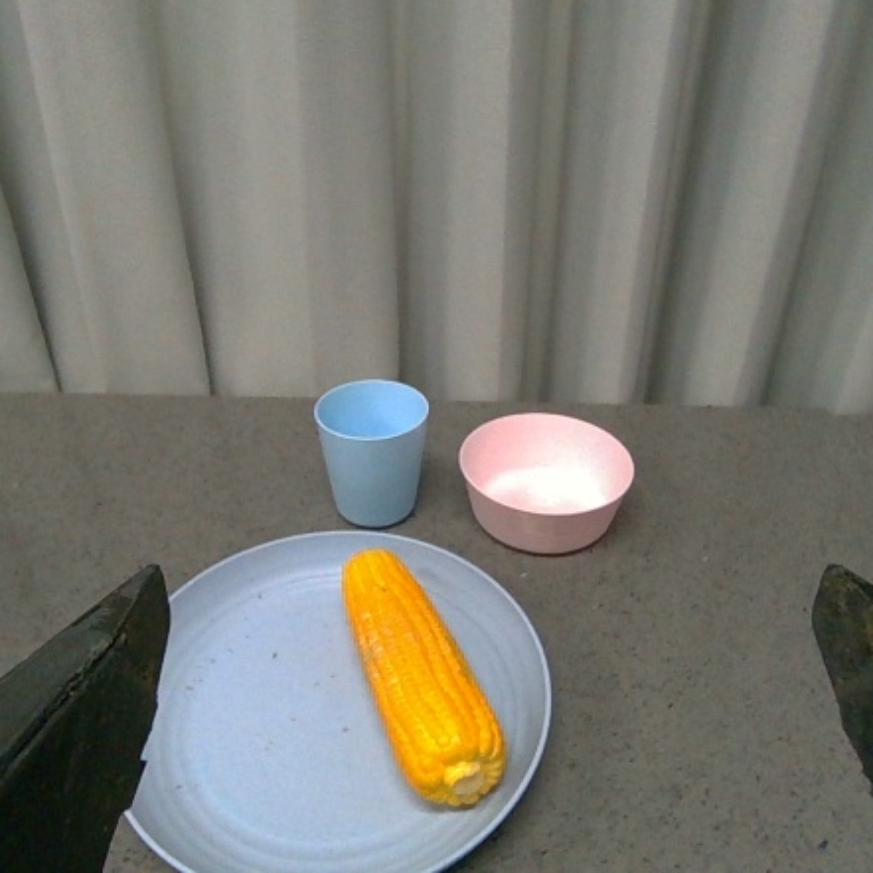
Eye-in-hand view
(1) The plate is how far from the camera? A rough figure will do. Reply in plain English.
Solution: I'd say 384 mm.
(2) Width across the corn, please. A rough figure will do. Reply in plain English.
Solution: I'd say 49 mm.
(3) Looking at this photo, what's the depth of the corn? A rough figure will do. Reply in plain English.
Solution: 358 mm from the camera.
